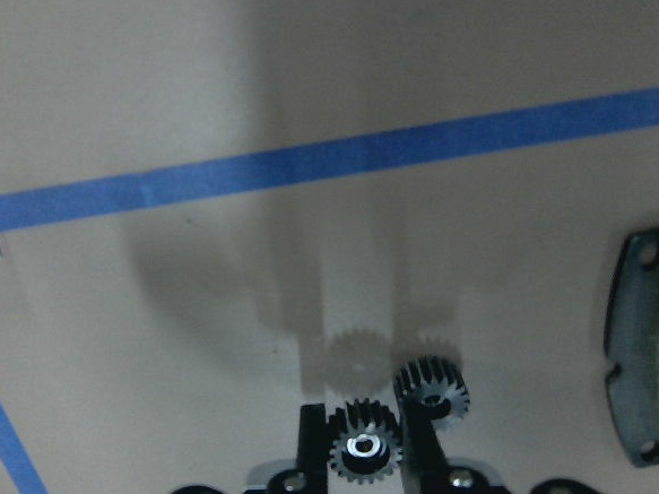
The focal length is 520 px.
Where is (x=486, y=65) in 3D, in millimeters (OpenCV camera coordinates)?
(38, -44, 129)

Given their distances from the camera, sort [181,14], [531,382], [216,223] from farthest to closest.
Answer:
[531,382] → [216,223] → [181,14]

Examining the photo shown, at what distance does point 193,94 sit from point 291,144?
1.05 inches

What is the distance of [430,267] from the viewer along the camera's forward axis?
15.1 cm

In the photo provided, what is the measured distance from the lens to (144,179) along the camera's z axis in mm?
137

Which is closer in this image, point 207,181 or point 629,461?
point 207,181

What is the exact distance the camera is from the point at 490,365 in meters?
0.165

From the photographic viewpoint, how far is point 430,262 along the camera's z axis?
15.0cm

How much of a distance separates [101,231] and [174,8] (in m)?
0.061

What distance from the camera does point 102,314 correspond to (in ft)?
0.502

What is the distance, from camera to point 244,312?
15.4 cm

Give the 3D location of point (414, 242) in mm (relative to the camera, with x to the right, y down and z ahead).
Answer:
(24, -1, 147)

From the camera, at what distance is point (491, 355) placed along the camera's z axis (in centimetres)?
16.4

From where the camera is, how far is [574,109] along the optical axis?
13.4 cm

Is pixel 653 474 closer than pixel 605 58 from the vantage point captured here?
No

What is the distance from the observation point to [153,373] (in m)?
0.162

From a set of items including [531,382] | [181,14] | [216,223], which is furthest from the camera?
[531,382]

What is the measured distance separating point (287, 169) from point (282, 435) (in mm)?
91

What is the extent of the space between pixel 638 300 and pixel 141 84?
0.487ft

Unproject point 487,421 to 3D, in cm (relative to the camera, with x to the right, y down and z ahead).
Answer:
(5.3, 5.8, 17.5)

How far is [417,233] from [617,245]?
2.26 inches

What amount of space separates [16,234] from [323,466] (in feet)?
0.336

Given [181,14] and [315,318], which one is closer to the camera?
[181,14]
